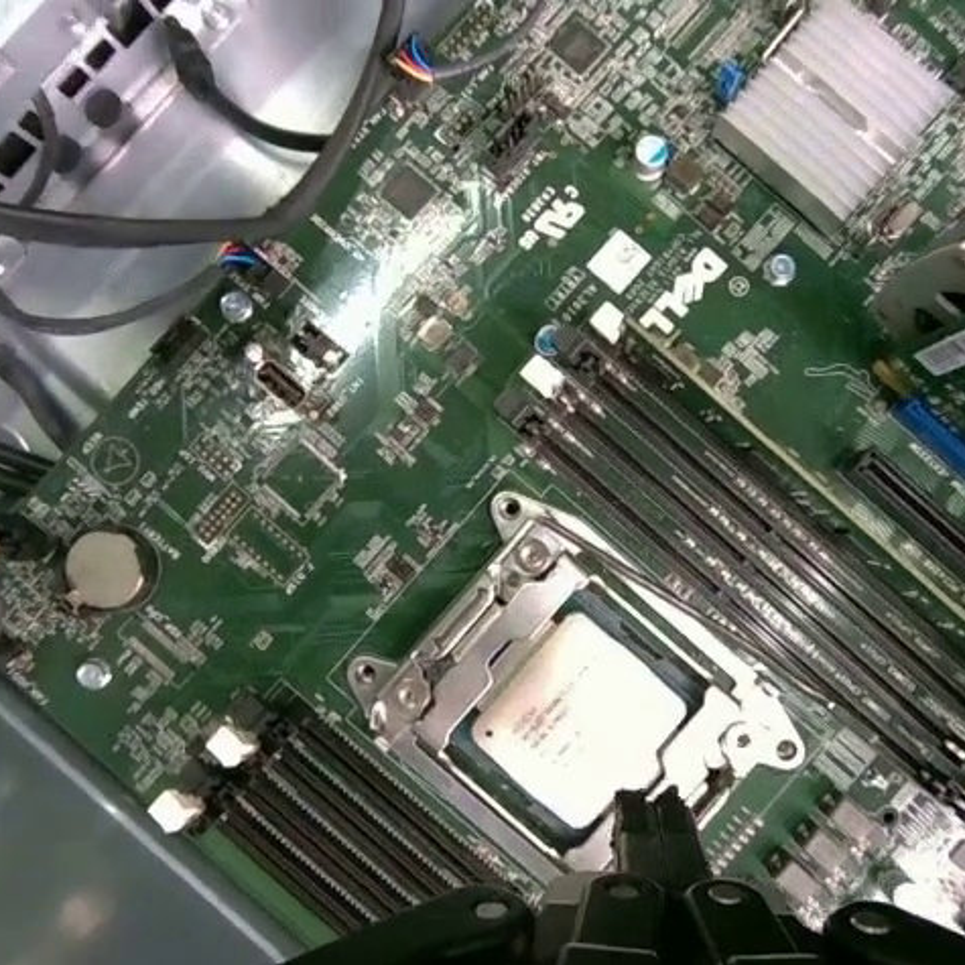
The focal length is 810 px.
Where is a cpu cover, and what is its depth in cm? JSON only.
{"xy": [464, 620], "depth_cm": 19.8}
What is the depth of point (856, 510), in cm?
20.4
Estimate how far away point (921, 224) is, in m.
0.21
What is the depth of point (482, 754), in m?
0.20
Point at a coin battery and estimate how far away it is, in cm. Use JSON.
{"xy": [104, 575], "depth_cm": 19.7}
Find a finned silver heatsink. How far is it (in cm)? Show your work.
Position in the image: (840, 92)
Edges: (771, 182), (893, 39)
Span in the image = √((893 − 771)² + (182 − 39)²) = 188 px
True span ≈ 4.8 cm
Distance = focal length × true span ÷ span in the image = 810 × 4.8 ÷ 188 = 20.7 cm
